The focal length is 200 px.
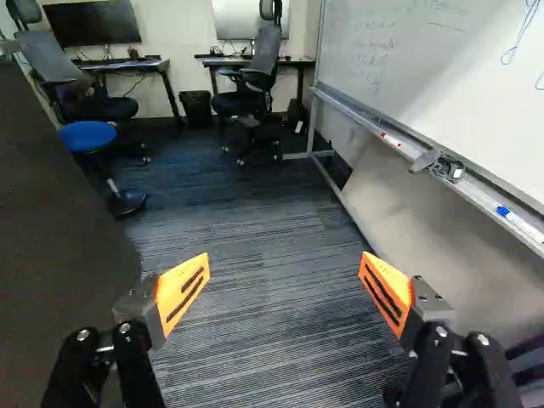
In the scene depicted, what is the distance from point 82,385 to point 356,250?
51.31 inches

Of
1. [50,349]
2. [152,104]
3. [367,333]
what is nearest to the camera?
[50,349]

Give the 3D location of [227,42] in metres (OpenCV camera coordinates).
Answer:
(-0.612, -2.000, 2.373)

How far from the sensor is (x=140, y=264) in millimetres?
1123

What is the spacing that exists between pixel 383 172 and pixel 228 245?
3.402ft

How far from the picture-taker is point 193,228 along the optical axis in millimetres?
1373

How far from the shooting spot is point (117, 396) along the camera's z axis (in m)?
0.680

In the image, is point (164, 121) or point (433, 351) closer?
point (433, 351)

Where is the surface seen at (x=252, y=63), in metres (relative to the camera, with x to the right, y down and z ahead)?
(-0.249, -1.351, 1.840)

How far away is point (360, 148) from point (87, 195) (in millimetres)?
1680

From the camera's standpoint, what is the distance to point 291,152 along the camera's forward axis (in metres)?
2.241

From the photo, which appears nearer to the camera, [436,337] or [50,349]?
[436,337]

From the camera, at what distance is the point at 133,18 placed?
202.0 cm

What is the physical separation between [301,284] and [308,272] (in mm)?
85

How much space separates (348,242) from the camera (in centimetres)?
129.5

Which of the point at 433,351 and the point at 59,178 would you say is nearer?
the point at 433,351

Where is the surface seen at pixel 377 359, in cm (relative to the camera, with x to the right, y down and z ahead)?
(40.6, 60.8, 83.1)

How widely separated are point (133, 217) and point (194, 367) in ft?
3.621

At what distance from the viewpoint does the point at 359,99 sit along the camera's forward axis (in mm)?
1097

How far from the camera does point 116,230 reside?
0.947 m

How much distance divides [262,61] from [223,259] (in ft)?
5.474

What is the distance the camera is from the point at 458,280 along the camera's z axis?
0.804 m

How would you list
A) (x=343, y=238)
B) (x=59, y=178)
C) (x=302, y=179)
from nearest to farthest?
1. (x=59, y=178)
2. (x=343, y=238)
3. (x=302, y=179)
